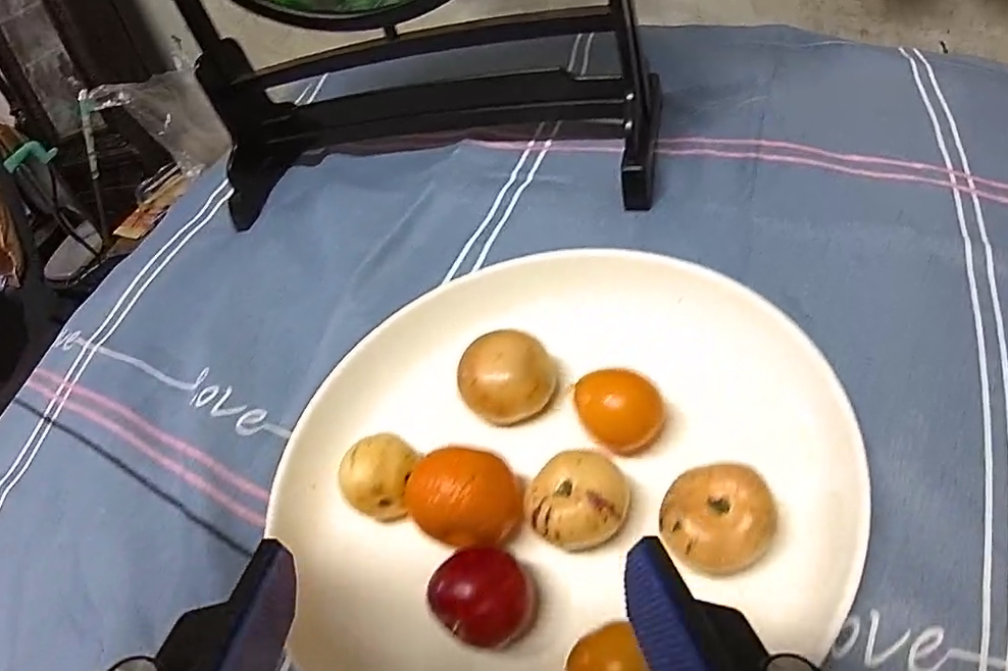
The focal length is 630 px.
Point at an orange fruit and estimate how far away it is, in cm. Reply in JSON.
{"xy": [463, 499], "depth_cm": 23.6}
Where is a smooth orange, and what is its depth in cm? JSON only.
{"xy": [616, 402], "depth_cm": 25.4}
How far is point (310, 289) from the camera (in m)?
0.41
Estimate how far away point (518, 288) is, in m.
0.32
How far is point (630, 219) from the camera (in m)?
0.37
